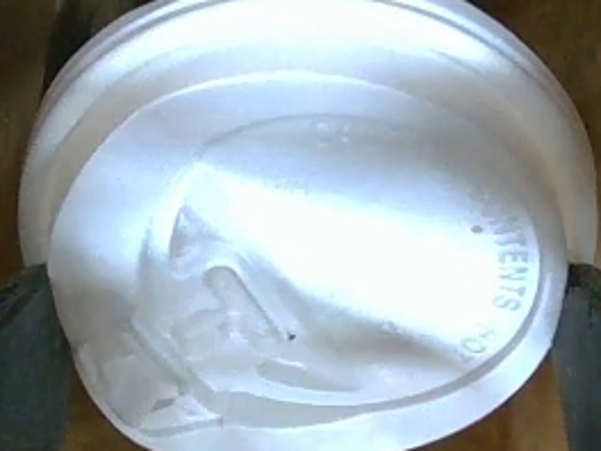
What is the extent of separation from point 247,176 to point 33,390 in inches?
1.56

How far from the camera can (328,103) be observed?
13.0 cm

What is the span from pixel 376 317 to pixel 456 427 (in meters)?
0.022

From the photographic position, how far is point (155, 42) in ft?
0.428

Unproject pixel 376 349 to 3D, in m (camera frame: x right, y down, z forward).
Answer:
(0.012, 0.019, 0.149)

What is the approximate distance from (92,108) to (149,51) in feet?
0.038

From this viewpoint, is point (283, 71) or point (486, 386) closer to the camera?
point (283, 71)

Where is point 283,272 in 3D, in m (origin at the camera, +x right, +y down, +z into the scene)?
(-0.002, 0.007, 0.143)

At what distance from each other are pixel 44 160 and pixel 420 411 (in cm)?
6.8

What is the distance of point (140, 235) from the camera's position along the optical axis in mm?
142

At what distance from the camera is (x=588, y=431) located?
0.421ft

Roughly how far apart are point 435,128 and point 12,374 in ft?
0.202

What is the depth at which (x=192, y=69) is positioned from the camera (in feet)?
0.427

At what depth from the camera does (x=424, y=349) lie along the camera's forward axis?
148 mm

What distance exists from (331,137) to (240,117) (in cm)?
1.3

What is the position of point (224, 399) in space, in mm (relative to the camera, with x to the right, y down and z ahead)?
(-12, 27, 153)

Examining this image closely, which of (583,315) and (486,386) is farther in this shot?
(486,386)

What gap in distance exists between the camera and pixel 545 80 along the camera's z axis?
5.30 inches

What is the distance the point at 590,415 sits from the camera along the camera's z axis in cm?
12.6

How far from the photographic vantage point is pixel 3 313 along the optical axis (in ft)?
0.395
